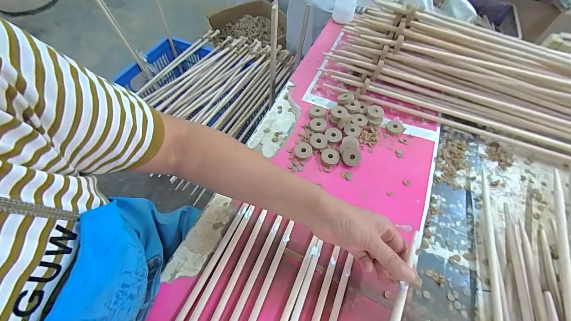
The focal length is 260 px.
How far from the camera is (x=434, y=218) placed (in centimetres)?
44.7

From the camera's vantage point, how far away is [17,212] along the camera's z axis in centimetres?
17.0

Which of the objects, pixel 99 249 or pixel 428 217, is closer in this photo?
pixel 99 249

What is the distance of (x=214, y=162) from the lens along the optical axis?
32.7 cm

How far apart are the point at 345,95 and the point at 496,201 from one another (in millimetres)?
348

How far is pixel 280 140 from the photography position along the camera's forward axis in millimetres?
526

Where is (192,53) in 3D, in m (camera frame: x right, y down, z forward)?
(-0.404, -0.466, 1.114)

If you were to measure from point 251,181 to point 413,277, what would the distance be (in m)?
0.221

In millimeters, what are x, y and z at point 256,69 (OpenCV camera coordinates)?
(-112, -356, 999)

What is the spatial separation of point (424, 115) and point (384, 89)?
0.334ft

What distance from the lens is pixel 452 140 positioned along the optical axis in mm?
534

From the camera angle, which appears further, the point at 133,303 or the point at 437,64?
the point at 437,64

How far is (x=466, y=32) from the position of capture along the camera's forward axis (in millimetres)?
524

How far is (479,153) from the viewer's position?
0.520 meters

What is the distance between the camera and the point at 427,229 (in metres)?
0.436

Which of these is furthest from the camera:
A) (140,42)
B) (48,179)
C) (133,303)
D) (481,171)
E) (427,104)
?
(140,42)

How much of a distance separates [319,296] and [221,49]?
1028 millimetres

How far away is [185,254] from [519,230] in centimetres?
55.6

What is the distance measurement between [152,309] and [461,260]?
47.6 centimetres

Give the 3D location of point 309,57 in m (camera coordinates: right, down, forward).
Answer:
(0.062, -0.268, 0.666)

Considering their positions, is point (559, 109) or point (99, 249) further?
point (559, 109)

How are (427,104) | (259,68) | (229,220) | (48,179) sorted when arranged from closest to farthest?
(48,179), (229,220), (427,104), (259,68)

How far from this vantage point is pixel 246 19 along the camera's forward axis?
1.394m
